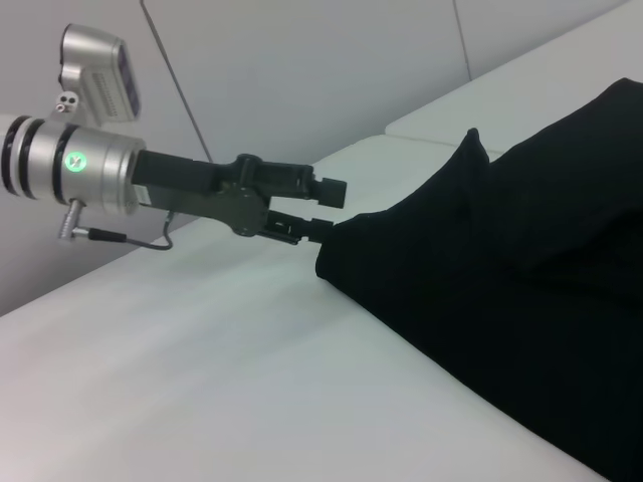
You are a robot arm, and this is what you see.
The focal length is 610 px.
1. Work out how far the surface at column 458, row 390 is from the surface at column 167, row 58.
550 mm.
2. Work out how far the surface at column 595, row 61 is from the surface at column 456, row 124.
197 mm.
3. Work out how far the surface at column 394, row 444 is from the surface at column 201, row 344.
204 mm.
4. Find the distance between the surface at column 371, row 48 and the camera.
813 mm.
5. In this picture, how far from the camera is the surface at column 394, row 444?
316 mm.
